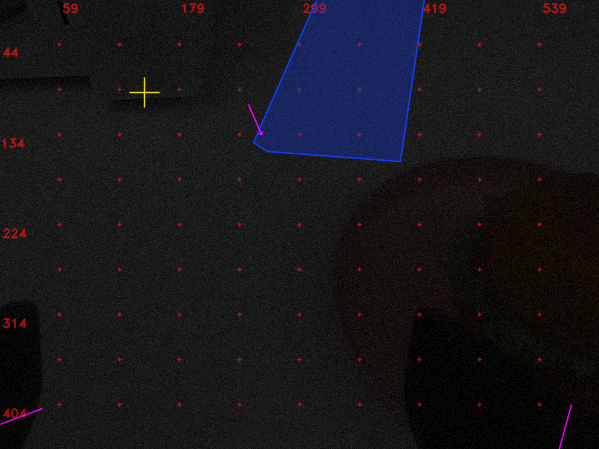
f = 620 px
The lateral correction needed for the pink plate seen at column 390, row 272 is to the right.
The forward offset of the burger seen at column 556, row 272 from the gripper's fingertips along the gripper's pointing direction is 0.154 m.
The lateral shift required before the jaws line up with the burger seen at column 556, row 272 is 0.155 m to the right.
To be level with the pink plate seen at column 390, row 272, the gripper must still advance 0.246 m.
